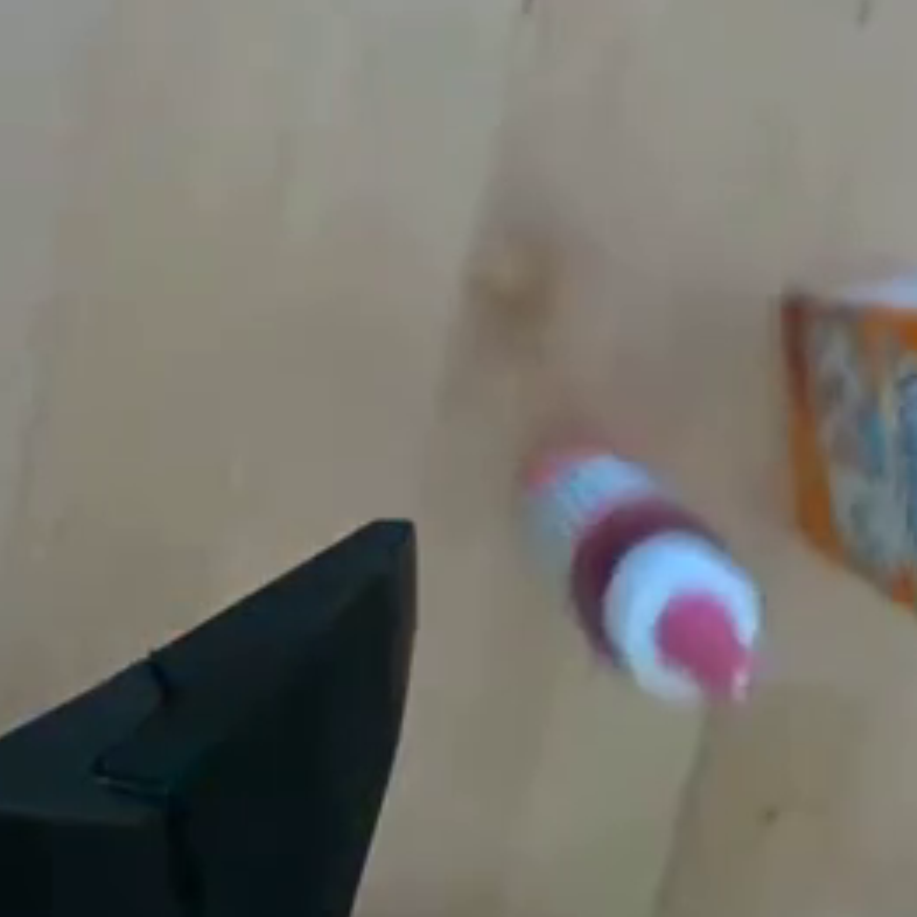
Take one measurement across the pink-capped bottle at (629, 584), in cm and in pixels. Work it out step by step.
Physical size ≈ 3.2 cm
Edge pixels: (585, 629), (694, 520)
Apparent size = sqrt((694 - 585)^2 + (629 - 520)^2) = 154 px
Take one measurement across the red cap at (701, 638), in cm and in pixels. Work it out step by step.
Physical size ≈ 2.0 cm
Edge pixels: (668, 605), (747, 684)
Apparent size = sqrt((747 - 668)^2 + (684 - 605)^2) = 112 px
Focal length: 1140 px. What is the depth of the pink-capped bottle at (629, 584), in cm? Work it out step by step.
Depth = focal length * physical size / apparent size = 1140 * 3.2 / 154 = 23.7 cm
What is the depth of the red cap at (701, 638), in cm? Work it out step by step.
Depth = focal length * physical size / apparent size = 1140 * 2.0 / 112 = 20.4 cm
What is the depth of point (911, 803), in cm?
34.5
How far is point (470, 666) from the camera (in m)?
0.306
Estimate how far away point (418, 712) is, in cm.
30.4
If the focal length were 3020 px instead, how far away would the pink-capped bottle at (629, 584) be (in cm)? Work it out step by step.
Depth = focal length * physical size / apparent size = 3020 * 3.2 / 154 = 62.8 cm
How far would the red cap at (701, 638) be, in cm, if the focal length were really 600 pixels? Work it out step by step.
Depth = focal length * physical size / apparent size = 600 * 2.0 / 112 = 10.7 cm
